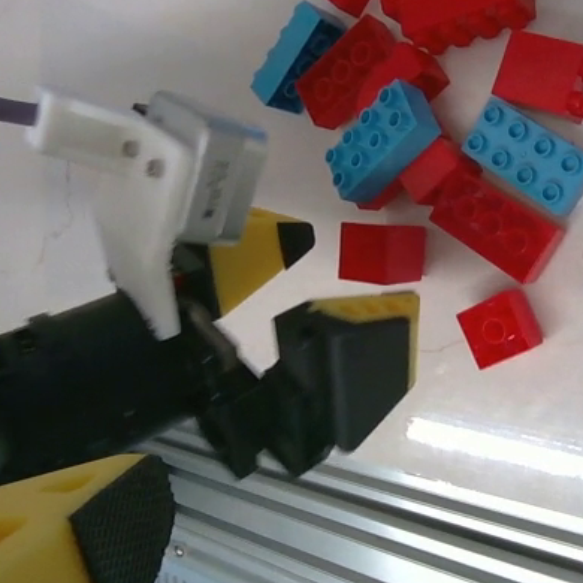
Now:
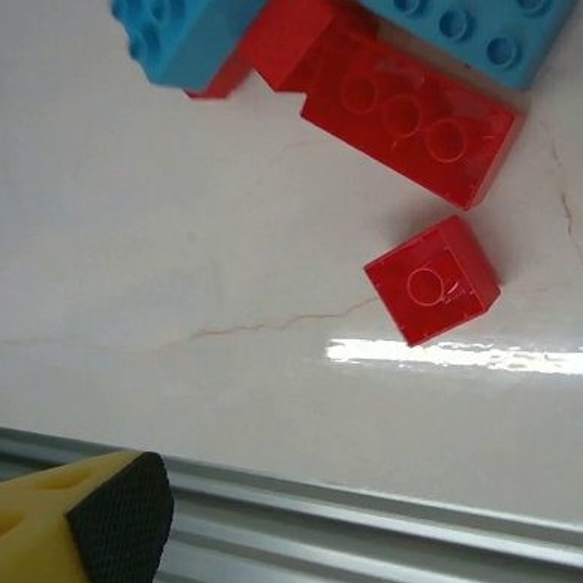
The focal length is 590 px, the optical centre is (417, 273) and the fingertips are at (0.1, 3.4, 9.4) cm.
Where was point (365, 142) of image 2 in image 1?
[466, 238]
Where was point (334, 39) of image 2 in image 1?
[454, 177]
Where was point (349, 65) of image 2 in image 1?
[461, 192]
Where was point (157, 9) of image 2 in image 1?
[354, 160]
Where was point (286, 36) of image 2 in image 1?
[426, 175]
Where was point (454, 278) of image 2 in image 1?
[512, 326]
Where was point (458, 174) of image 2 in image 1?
[520, 261]
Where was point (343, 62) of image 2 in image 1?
[458, 190]
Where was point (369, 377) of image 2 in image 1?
[451, 394]
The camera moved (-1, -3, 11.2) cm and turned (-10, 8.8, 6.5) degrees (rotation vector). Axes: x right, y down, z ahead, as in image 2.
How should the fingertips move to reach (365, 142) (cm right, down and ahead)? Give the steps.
Match in image 1: (466, 238)
Lens distortion: small
Corrected for the turn = (466, 238) rotated by (10, -8.8, -6.5) degrees = (365, 132)
Parallax in y = 132 - 142 = -10 px
Pixels from centre = 132 - 273 = -141 px
Depth = (focal length × move down - pixels from centre × move ahead) / parallax = (590 × (-3) - (-141) × 11.2) / (-10) = (-1770 - (-1579.2)) / (-10) = -190.8 / (-10) = 19.1 cm
Right of the camera = (x - centre x) × depth / focal length = (365 - 417) × 19.1 / 590 = -1.7 cm
Down from the camera = (y - centre y) × depth / focal length = (142 - 273) × 19.1 / 590 = -4.2 cm
From the fingertips = (right, down, depth) - fingertips = (-1.7, -4.2, 19.1) - (0.1, 3.4, 9.4) = (-1.8, -7.6, 9.7) cm
Between the fingers? no
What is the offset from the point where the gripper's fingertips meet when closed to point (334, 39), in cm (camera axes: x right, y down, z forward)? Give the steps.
Match in image 1: (454, 177)
Lens distortion: small
Corrected for the turn = (454, 177) rotated by (10, -8.8, -6.5) degrees = (345, 68)
Parallax in y = 68 - 39 = 29 px
Pixels from centre = 68 - 273 = -205 px
Depth = (focal length × move down - pixels from centre × move ahead) / parallax = (590 × (-3) - (-205) × 11.2) / 29 = (-1770 - (-2296)) / 29 = 526 / 29 = 18.1 cm
Right of the camera = (x - centre x) × depth / focal length = (334 - 417) × 18.1 / 590 = -2.5 cm
Down from the camera = (y - centre y) × depth / focal length = (39 - 273) × 18.1 / 590 = -7.2 cm
From the fingertips = (right, down, depth) - fingertips = (-2.5, -7.2, 18.1) - (0.1, 3.4, 9.4) = (-2.6, -10.6, 8.7) cm
Between the fingers? no
